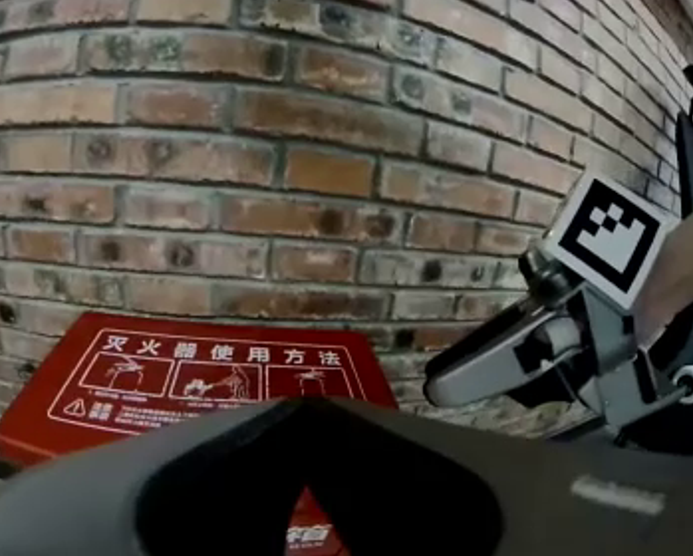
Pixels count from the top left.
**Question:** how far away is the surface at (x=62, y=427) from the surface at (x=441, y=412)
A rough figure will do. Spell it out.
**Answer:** sixty-two centimetres

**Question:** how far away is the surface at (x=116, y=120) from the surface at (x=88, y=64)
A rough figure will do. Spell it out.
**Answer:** eight centimetres

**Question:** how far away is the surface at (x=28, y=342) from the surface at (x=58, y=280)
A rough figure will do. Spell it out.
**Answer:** fourteen centimetres

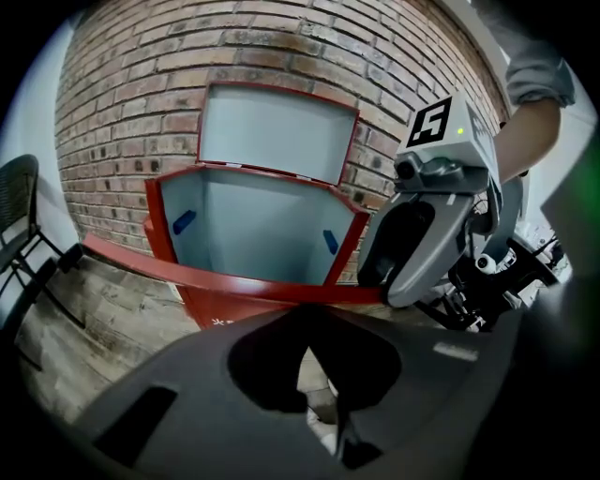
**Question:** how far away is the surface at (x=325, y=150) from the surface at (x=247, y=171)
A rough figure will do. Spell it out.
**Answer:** nineteen centimetres

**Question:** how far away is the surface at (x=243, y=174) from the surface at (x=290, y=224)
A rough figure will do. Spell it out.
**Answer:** eighteen centimetres

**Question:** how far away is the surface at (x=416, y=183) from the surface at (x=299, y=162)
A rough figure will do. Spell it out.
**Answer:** twenty-seven centimetres

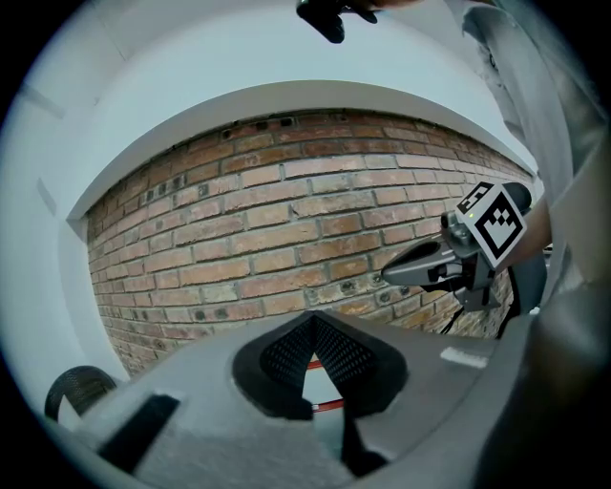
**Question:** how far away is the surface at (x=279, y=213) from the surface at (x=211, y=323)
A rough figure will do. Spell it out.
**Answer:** thirty-eight centimetres

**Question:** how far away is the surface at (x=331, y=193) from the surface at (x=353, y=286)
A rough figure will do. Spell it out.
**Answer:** twenty-six centimetres

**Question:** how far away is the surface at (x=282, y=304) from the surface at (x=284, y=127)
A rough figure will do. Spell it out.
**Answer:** fifty-one centimetres

